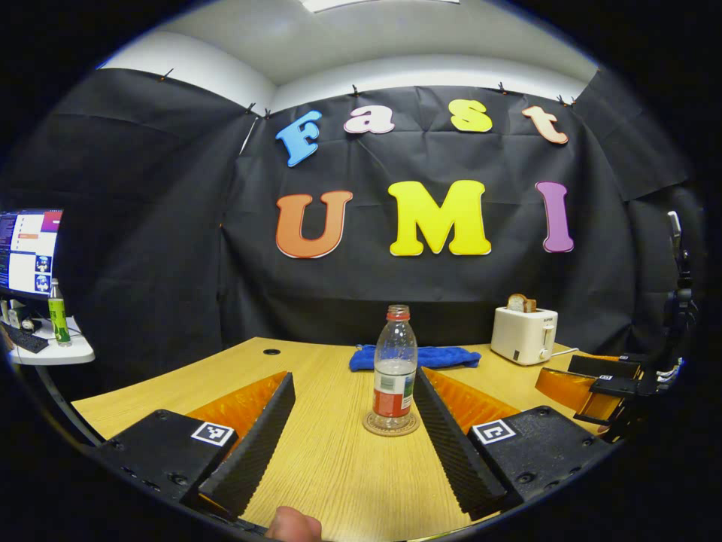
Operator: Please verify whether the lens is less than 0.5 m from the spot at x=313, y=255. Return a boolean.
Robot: false
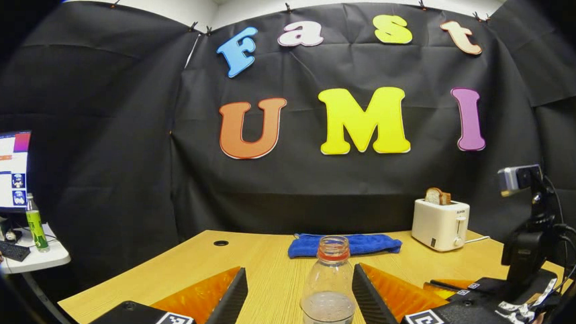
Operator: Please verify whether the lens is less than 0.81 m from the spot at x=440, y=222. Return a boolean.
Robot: true
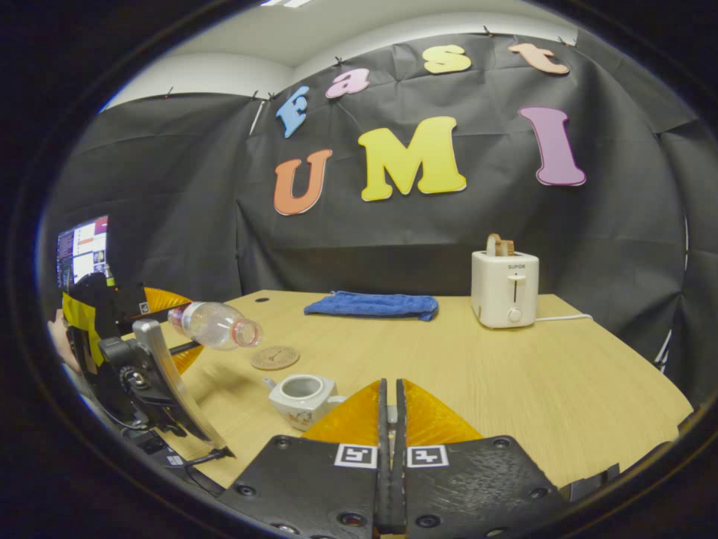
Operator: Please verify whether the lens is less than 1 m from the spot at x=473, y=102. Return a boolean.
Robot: true
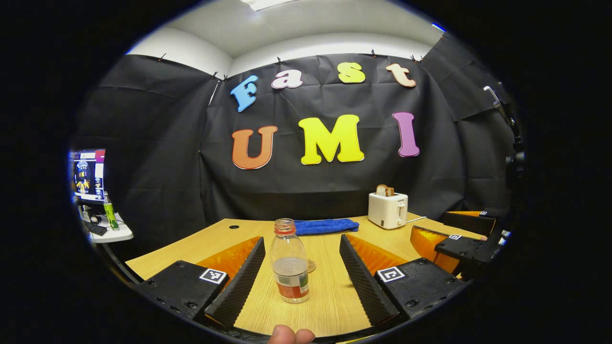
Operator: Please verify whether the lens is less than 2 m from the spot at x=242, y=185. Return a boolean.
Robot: true
